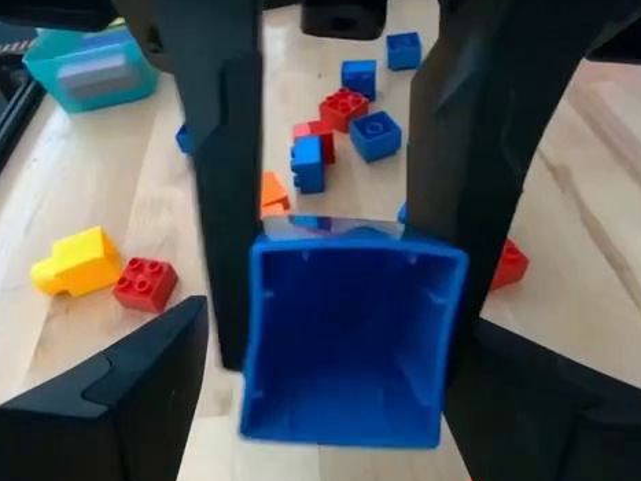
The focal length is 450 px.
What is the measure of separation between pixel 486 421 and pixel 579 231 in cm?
26.4

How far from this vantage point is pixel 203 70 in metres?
0.067

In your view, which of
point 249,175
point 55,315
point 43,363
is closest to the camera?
point 249,175

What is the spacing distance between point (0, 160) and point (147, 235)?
22.4cm

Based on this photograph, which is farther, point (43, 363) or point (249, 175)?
point (43, 363)

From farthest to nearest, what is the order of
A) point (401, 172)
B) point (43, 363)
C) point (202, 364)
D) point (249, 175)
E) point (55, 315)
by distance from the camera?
point (401, 172)
point (55, 315)
point (43, 363)
point (202, 364)
point (249, 175)

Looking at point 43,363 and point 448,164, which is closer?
point 448,164

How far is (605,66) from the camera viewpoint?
0.419 m

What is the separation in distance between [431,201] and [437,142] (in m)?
0.011

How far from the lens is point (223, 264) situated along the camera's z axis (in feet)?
0.233

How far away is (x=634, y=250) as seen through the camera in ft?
0.957

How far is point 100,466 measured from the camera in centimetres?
5.2

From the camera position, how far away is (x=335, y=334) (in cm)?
8.5

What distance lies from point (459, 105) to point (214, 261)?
0.049 m

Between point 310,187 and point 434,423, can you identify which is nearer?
point 434,423

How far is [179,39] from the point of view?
0.219 feet

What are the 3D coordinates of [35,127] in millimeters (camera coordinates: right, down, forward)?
(-322, -128, 471)

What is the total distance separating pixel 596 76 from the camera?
41.1 cm

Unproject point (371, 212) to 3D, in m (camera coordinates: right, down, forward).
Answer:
(0.037, -0.021, 0.334)

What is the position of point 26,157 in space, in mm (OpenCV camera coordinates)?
(-307, -87, 435)

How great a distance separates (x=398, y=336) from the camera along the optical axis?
85mm

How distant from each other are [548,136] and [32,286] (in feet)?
1.376

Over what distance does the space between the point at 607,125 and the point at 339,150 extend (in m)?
0.208
